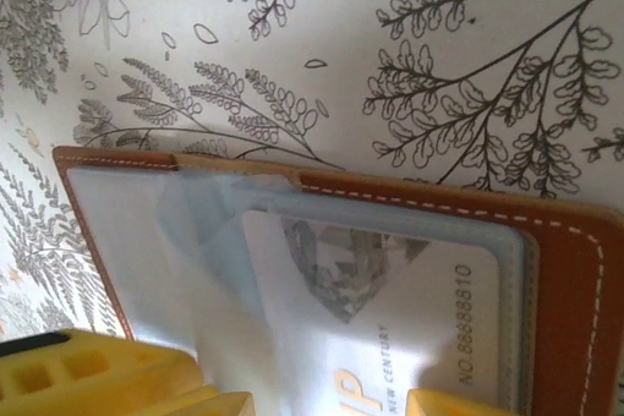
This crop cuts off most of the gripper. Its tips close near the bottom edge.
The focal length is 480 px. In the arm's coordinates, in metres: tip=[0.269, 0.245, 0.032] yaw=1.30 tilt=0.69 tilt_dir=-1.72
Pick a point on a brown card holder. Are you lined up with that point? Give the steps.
Brown card holder: pixel (573, 304)
Going straight down, the gripper lands at: (369, 372)
Error right in the image ≈ 0.033 m
Error up in the image ≈ 0.031 m
Image right, in the arm's axes = (cos(yaw), sin(yaw)) = (cos(1.30), sin(1.30)) = (0.267, 0.964)
Image up, in the arm's axes = (-sin(yaw), cos(yaw)) = (-0.964, 0.267)
Move = error right × image right + error up × image up = 0.033 × (0.267, 0.964) + 0.031 × (-0.964, 0.267) = (-0.021, 0.040) m
New position = tip + move = (0.269, 0.245) + (-0.021, 0.040) = (0.248, 0.285) m
Length of the move = √((-0.021)² + 0.040²) = 0.045 m
Lined up (within 0.02 m)? 0.045 ≥ 0.02, so no
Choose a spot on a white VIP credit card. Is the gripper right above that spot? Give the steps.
White VIP credit card: pixel (420, 316)
Going straight down, the gripper lands at: (369, 372)
Error right in the image ≈ 0.010 m
Error up in the image ≈ 0.020 m
Image right, in the arm's axes = (cos(yaw), sin(yaw)) = (cos(1.30), sin(1.30)) = (0.267, 0.964)
Image up, in the arm's axes = (-sin(yaw), cos(yaw)) = (-0.964, 0.267)
Move = error right × image right + error up × image up = 0.010 × (0.267, 0.964) + 0.020 × (-0.964, 0.267) = (-0.017, 0.015) m
New position = tip + move = (0.269, 0.245) + (-0.017, 0.015) = (0.252, 0.260) m
Length of the move = √((-0.017)² + 0.015²) = 0.023 m
Lined up (within 0.02 m)? 0.023 ≥ 0.02, so no
